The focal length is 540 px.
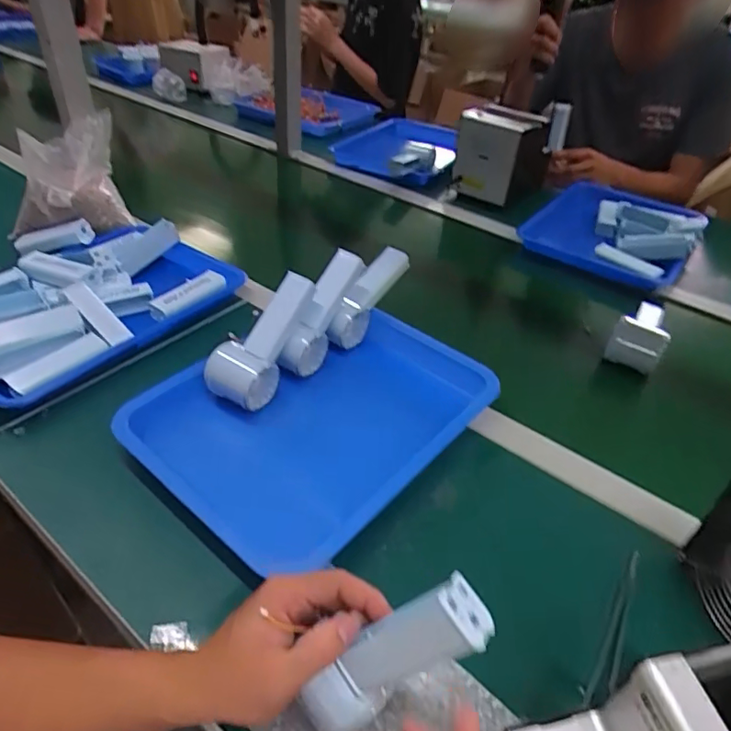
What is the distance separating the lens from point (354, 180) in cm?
112.4

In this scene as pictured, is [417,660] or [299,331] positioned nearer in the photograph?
[417,660]

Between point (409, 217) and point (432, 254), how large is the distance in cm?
9.1

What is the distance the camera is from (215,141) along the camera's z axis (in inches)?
59.89

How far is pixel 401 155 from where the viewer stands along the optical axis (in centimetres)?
109.9

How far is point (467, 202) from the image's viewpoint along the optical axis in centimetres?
105.1

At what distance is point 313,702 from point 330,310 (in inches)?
15.58

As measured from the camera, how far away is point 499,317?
1133 millimetres

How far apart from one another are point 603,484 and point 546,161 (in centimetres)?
83.8

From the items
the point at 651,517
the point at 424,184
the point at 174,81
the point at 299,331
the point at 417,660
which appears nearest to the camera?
the point at 417,660

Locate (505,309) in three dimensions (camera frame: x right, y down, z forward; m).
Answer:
(0.286, -0.115, 1.106)

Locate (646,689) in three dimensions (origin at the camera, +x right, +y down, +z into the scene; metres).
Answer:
(0.134, 0.155, 0.259)

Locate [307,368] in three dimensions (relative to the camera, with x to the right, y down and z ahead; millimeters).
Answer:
(-66, 4, 610)

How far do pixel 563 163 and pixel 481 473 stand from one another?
855 mm

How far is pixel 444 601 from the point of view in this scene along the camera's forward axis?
0.911 ft

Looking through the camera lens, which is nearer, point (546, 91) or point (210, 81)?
point (546, 91)

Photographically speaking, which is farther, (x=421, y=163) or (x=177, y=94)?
(x=177, y=94)

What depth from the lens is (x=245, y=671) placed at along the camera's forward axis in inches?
12.31

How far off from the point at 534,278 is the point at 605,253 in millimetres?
173

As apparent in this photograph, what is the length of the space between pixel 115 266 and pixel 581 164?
2.949ft

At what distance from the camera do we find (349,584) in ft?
1.12

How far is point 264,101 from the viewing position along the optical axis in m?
1.41

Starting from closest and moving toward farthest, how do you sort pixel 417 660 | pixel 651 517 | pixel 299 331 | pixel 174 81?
pixel 417 660 → pixel 651 517 → pixel 299 331 → pixel 174 81
